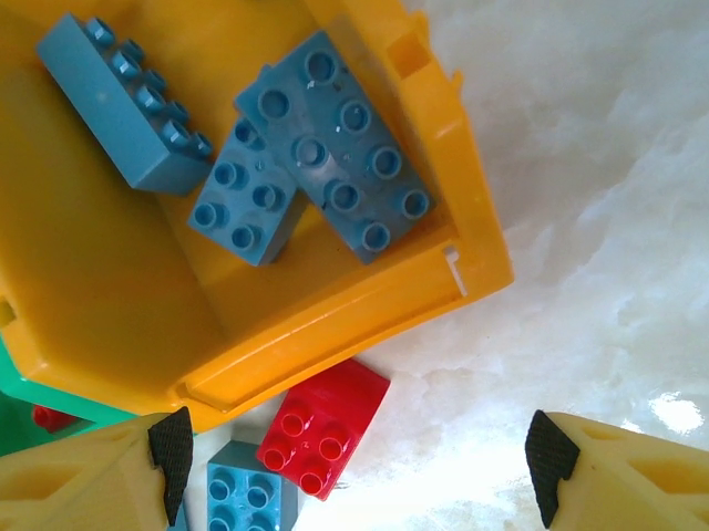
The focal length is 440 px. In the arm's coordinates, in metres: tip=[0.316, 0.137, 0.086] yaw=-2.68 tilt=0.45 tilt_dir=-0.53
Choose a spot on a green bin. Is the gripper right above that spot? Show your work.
Green bin: pixel (44, 398)
Where the gripper would land: (406, 346)
Gap right in the picture ≈ -0.088 m
Gap up in the picture ≈ -0.001 m
Picture right, in the arm's axes = (cos(yaw), sin(yaw)) = (cos(-2.68), sin(-2.68)) = (-0.895, -0.445)
Picture up, in the arm's axes = (-sin(yaw), cos(yaw)) = (0.445, -0.895)
Move = gap right × picture right + gap up × picture up = -0.088 × (-0.895, -0.445) + (-0.001) × (0.445, -0.895) = (0.078, 0.040) m
Goal = tip + move = (0.316, 0.137) + (0.078, 0.040) = (0.394, 0.177) m
Length of the move = √(0.078² + 0.040²) = 0.088 m
Lined up (within 0.02 m)? 0.088 ≥ 0.02, so no
